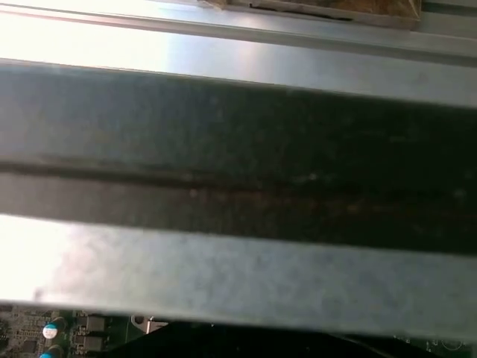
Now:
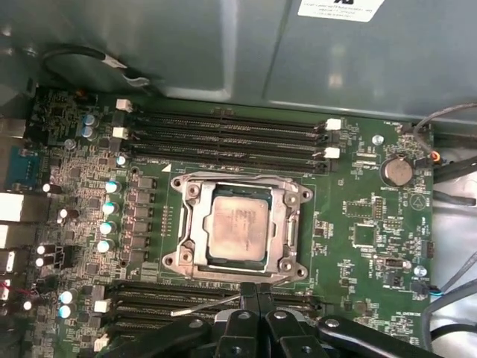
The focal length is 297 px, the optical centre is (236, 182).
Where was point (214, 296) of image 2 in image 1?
out of view
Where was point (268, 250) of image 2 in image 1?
out of view
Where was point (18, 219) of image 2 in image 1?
out of view
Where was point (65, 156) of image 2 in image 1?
out of view
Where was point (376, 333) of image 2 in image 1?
on the gripper
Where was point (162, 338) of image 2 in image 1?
on the gripper
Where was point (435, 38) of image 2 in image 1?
out of view
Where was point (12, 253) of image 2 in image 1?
out of view
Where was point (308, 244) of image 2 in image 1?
out of view
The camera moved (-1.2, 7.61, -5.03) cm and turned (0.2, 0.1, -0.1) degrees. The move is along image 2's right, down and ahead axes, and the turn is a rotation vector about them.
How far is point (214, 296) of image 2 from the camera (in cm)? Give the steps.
In image 1: out of view, so can't triangulate
Estimated depth ≈ 20.5 cm
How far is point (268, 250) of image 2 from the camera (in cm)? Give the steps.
In image 1: out of view, so can't triangulate
Estimated depth ≈ 20.4 cm
